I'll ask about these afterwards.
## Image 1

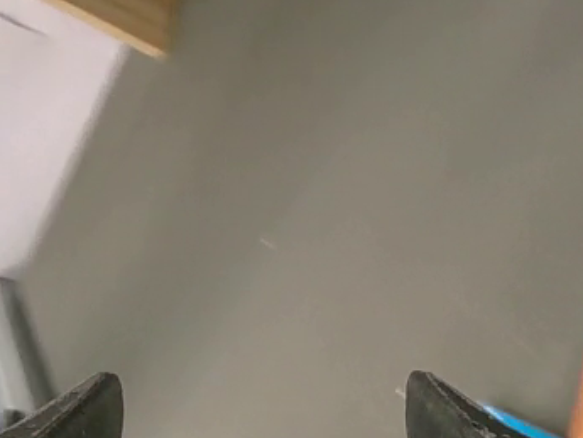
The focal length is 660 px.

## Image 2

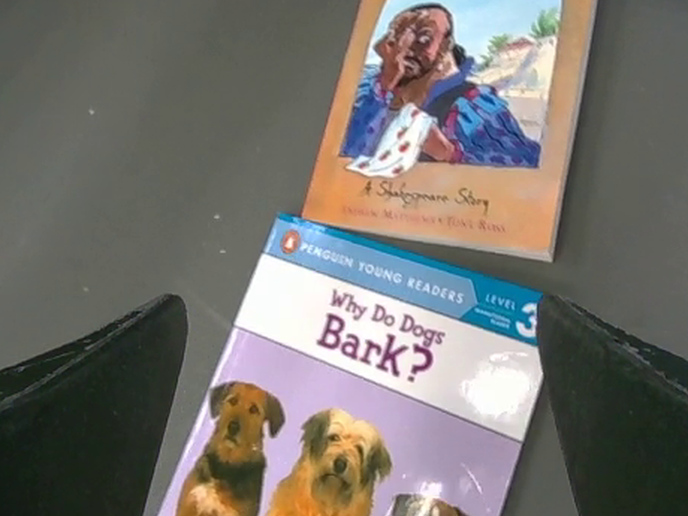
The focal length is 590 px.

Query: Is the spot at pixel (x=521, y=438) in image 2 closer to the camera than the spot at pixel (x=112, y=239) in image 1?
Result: yes
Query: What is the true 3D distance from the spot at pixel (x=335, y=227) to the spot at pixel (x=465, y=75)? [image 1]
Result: approx. 92 mm
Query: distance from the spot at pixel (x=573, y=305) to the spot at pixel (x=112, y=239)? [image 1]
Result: approx. 375 mm
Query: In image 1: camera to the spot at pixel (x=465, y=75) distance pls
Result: approx. 297 mm
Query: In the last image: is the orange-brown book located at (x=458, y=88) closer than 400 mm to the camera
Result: yes
